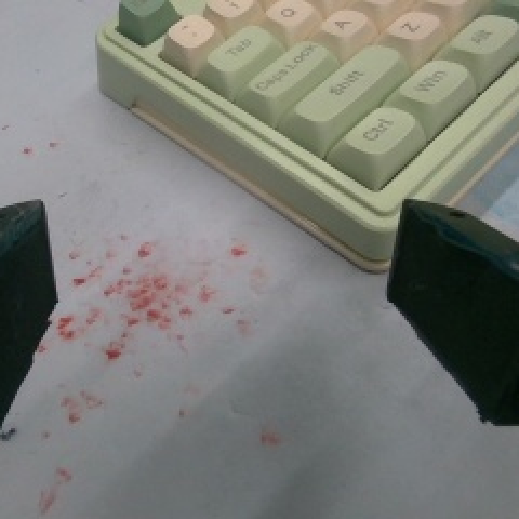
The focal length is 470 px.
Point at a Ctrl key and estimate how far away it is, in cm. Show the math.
Pixel: (386, 141)
Edge pixels: (351, 175), (410, 115)
Apparent size = √((410 − 351)² + (175 − 115)²) = 84 px
Physical size ≈ 2.3 cm
Depth = focal length × physical size / apparent size = 470 × 2.3 / 84 = 12.9 cm
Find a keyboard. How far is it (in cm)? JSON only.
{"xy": [353, 102], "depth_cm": 13.3}
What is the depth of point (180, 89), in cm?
16.1
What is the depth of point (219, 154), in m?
0.162
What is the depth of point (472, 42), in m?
0.136
